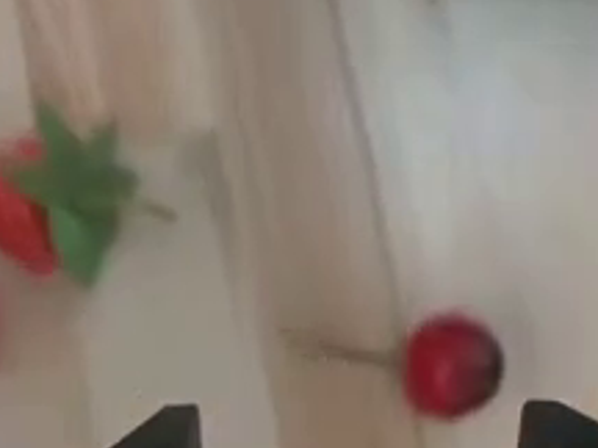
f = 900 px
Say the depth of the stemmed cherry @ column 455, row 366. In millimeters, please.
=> 203
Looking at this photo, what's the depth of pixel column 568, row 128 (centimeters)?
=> 22.3
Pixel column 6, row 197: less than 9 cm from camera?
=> No.
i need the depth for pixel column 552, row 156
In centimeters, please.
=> 22.3
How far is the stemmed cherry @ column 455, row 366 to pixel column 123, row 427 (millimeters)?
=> 81
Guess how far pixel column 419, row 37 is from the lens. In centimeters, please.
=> 22.4
